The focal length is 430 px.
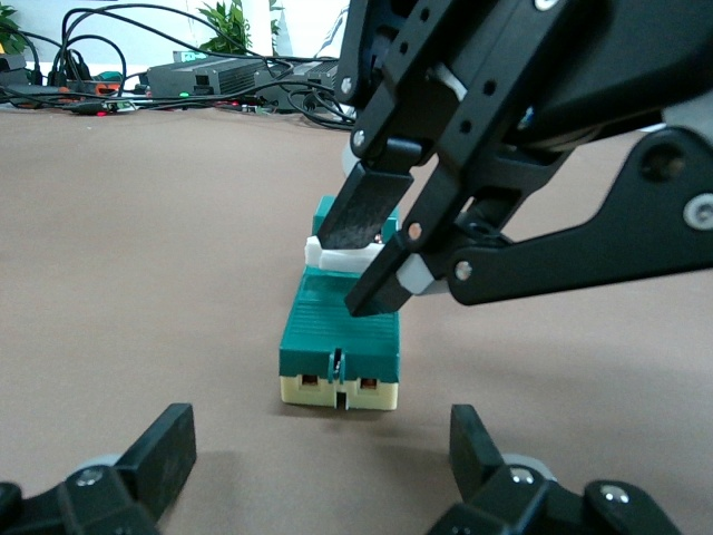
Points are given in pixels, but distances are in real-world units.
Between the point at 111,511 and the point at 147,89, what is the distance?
2.819ft

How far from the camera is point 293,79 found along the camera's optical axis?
66.4 centimetres

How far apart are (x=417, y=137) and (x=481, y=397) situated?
0.10m

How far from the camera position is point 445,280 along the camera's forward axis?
12.9cm

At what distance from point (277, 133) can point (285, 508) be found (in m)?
0.49

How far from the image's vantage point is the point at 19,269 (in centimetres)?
25.0

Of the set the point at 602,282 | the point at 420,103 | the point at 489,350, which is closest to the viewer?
the point at 602,282

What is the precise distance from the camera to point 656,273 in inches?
3.04

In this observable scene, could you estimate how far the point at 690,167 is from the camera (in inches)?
2.83

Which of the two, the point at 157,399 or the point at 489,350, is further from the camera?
the point at 489,350

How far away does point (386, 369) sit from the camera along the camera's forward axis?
0.501 ft

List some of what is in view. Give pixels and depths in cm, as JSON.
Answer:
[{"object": "ribbed green cover", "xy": [340, 322], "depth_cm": 16.5}, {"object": "switch", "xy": [340, 363], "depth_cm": 15.2}]

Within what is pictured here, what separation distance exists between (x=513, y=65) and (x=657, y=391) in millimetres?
152

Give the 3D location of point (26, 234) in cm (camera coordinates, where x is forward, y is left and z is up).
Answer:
(28.9, 22.5, 2.5)

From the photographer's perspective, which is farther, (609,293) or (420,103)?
(609,293)

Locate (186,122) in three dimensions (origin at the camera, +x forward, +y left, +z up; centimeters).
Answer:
(59.1, 23.9, 20.7)

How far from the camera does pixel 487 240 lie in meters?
0.12

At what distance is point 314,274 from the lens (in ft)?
0.63
